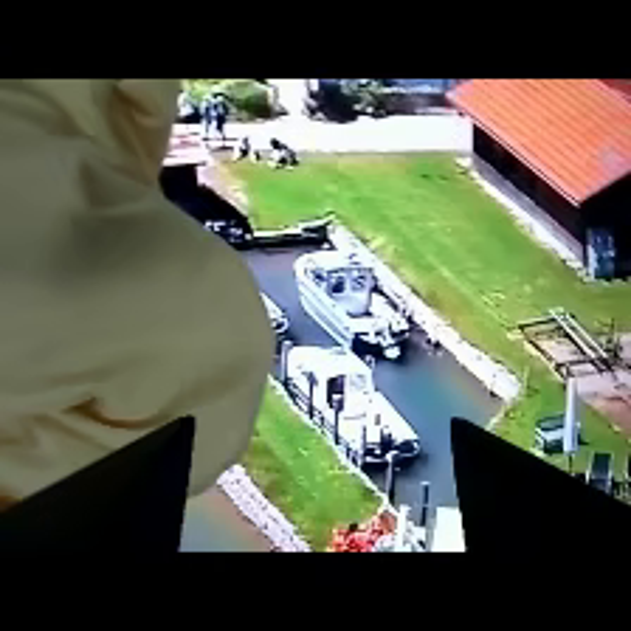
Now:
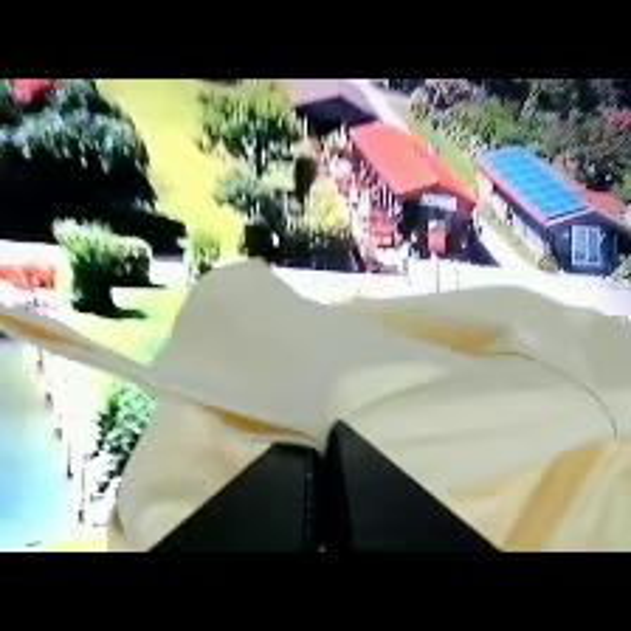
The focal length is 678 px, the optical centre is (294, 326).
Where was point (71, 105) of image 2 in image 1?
out of view
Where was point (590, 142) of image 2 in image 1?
out of view
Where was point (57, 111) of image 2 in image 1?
out of view
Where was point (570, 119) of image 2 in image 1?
out of view
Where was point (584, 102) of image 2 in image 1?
out of view
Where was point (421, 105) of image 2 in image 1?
out of view
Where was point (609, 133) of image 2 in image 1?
out of view
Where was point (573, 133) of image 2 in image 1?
out of view
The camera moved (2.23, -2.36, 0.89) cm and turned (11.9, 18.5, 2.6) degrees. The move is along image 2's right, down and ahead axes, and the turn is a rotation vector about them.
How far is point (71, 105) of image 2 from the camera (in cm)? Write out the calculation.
Match in image 1: out of view, so can't triangulate
Depth by eye ≈ 34.8 cm
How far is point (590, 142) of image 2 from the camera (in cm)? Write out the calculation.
Match in image 1: out of view, so can't triangulate
Depth by eye ≈ 48.8 cm
